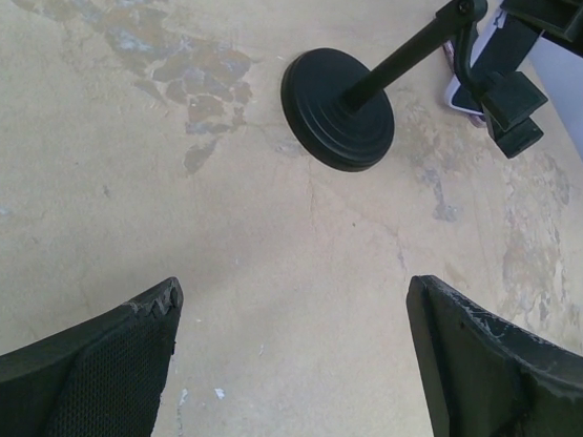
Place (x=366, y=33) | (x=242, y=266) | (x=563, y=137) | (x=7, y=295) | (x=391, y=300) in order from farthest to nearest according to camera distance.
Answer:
(x=563, y=137), (x=366, y=33), (x=391, y=300), (x=242, y=266), (x=7, y=295)

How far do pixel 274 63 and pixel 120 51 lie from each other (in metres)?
0.122

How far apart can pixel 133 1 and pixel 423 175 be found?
286 mm

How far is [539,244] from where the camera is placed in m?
0.505

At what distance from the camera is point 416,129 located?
0.446m

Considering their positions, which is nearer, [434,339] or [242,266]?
[434,339]

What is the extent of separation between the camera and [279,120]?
359 millimetres

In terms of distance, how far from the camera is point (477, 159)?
1.603 feet

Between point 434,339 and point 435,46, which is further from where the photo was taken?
point 435,46

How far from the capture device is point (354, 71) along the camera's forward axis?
0.393m

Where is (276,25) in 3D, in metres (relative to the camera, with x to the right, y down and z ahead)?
(-0.012, -0.166, 0.387)

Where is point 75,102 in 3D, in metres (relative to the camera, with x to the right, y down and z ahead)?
(-0.130, -0.070, 0.281)

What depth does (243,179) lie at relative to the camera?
32.5cm

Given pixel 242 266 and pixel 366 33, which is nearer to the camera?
pixel 242 266

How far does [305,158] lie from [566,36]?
0.746 feet

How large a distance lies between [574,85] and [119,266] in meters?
0.696

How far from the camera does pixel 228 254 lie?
303 millimetres

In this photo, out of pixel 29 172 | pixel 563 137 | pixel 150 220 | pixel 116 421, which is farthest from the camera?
pixel 563 137

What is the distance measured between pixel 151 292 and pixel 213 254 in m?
0.163

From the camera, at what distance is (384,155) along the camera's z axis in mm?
410

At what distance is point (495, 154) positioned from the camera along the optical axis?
51.1 cm

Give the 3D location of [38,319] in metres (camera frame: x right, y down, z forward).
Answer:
(-0.128, 0.051, 0.240)

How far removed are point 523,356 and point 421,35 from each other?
0.271 meters
